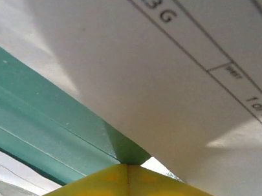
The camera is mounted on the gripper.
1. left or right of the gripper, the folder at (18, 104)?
Left.
